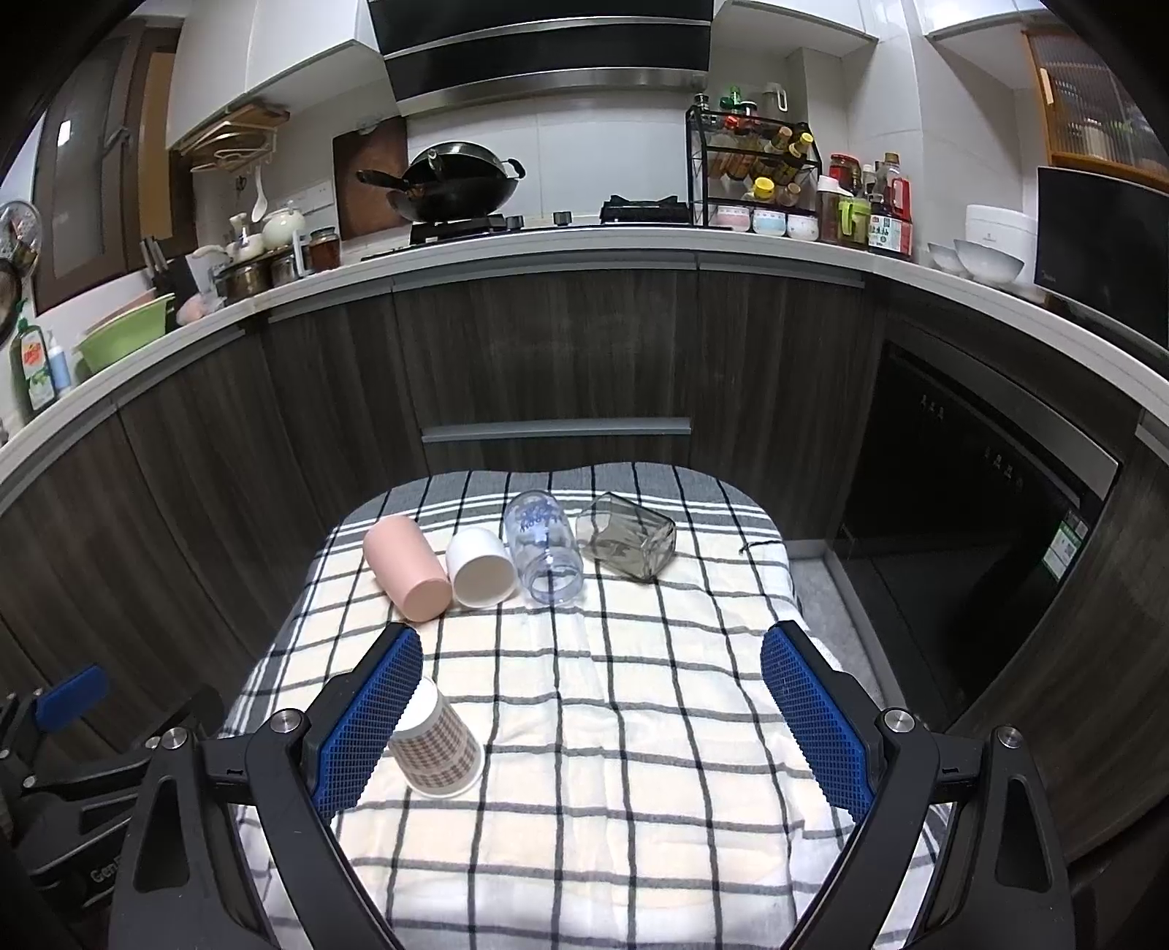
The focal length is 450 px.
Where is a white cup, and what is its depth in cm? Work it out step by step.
Location: (481, 572)
Endpoints: (466, 528), (493, 606)
Size in pixels = √((493 - 466)² + (606 - 528)²) = 83 px
Physical size ≈ 8.5 cm
Distance from the camera = focal length · physical size / size in pixels = 450 · 8.5 / 83 = 46.1 cm
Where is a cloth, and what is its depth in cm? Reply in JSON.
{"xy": [647, 803], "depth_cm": 27.2}
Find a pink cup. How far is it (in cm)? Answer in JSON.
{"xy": [400, 555], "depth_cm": 42.2}
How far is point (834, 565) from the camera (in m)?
1.033
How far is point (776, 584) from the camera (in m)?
0.450
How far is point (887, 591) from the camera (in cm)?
77.7
